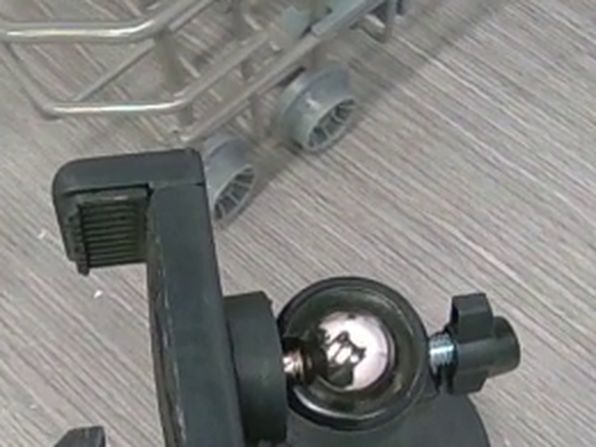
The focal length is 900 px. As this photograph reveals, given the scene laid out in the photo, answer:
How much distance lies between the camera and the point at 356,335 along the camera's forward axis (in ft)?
0.51

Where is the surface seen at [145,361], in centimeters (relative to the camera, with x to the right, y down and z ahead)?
(-5.7, 5.1, 33.0)

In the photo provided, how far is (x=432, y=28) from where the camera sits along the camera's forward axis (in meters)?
0.38

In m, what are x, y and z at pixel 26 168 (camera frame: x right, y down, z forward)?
(-0.111, -0.023, 0.363)

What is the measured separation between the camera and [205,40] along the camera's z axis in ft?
1.26

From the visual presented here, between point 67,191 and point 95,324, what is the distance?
0.653 ft

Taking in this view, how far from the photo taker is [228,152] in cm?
32.8

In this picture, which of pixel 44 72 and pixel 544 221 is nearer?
pixel 544 221

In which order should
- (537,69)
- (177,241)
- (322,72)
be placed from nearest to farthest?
(177,241) → (322,72) → (537,69)

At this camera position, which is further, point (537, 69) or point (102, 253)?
point (537, 69)

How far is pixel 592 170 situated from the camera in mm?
357

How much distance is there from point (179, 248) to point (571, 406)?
22.0cm

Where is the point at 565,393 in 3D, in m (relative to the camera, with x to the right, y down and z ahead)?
(0.094, 0.060, 0.323)

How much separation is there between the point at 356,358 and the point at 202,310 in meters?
0.03

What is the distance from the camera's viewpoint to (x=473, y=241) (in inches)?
13.64

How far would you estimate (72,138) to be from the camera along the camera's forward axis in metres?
0.37

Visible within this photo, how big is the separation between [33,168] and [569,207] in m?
0.21

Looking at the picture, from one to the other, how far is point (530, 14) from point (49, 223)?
0.21 metres

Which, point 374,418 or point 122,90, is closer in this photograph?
point 374,418

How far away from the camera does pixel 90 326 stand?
33.6 cm

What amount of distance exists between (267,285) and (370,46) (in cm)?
10.9

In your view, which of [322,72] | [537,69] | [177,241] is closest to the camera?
[177,241]

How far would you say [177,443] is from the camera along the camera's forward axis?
0.13 metres
